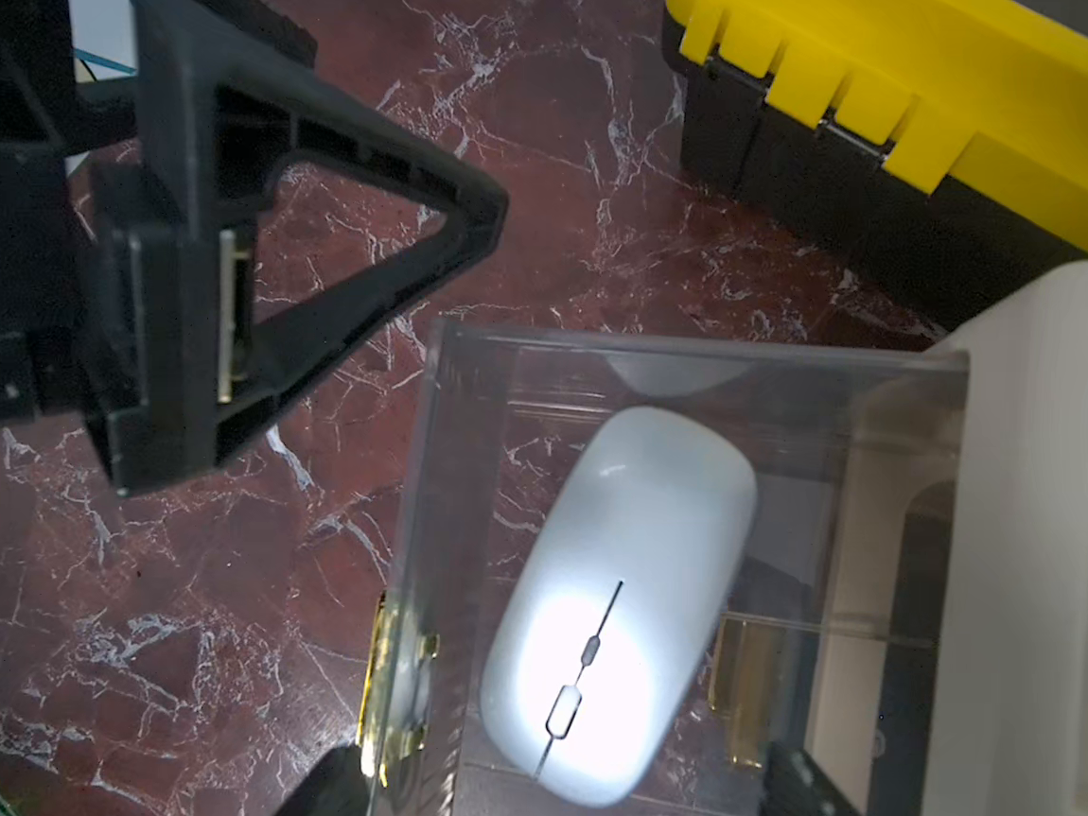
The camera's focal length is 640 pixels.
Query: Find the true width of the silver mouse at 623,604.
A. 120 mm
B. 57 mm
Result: B
